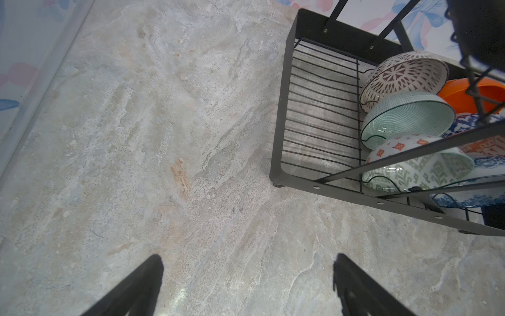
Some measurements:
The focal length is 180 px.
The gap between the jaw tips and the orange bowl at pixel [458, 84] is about 0.433 m.
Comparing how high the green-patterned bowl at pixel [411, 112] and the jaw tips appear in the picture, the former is higher.
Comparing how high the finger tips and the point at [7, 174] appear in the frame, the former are lower.
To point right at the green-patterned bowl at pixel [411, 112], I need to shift 0.270 m right and 0.025 m up.
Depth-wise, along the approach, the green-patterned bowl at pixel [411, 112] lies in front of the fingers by 0.228 m.
